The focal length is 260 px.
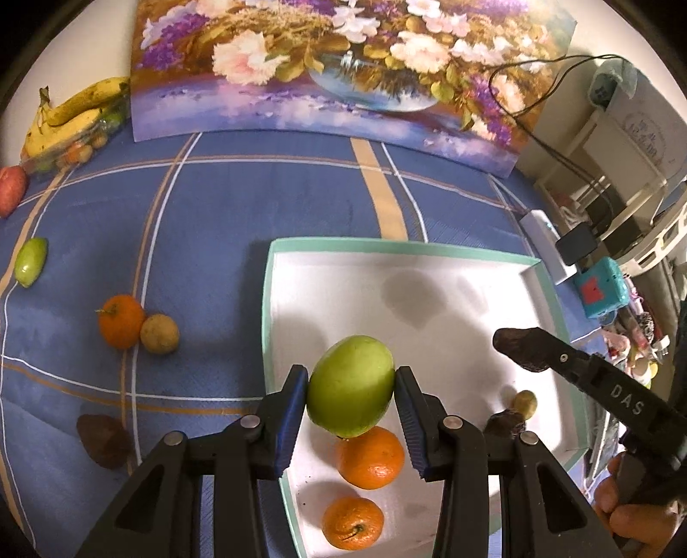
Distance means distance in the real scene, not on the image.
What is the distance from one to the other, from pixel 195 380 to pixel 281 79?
0.310 metres

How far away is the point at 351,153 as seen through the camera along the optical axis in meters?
0.272

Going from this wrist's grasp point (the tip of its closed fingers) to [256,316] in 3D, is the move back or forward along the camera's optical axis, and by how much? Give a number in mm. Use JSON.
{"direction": "forward", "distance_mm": 38}

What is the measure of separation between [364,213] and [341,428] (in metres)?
0.181

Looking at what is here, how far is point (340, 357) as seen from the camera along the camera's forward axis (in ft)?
0.357

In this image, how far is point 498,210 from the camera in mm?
317

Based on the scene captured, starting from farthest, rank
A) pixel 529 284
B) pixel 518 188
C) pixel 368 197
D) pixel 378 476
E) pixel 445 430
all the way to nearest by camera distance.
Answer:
pixel 518 188, pixel 529 284, pixel 368 197, pixel 378 476, pixel 445 430

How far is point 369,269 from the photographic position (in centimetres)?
20.5

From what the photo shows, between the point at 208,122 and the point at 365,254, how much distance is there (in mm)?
258

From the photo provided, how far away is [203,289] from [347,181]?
0.169 meters

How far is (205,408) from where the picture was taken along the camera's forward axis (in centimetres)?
13.5

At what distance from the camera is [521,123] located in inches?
11.00

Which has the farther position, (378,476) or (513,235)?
(513,235)

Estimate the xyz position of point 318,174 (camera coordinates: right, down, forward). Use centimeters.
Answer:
(-2.8, -12.7, 23.9)

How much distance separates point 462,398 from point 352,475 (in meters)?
0.109

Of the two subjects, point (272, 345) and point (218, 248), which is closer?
point (272, 345)

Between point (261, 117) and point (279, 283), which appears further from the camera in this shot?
point (261, 117)

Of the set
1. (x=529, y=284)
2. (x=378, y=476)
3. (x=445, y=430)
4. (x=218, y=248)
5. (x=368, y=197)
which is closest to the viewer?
(x=445, y=430)

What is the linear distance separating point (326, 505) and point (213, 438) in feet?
0.344

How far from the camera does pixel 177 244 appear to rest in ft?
0.560

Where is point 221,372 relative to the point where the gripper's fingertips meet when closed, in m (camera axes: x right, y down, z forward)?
(-0.078, 0.009, 0.017)

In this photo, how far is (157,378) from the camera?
0.432ft

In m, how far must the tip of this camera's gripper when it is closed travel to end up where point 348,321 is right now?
0.057

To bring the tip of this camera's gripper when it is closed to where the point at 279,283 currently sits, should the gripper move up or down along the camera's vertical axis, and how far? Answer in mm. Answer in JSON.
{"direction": "up", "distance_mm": 48}

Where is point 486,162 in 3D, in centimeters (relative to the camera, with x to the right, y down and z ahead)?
(23.0, -23.0, 34.5)

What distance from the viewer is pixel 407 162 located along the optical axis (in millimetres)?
295

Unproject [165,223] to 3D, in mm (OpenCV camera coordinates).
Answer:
(-151, -65, 174)
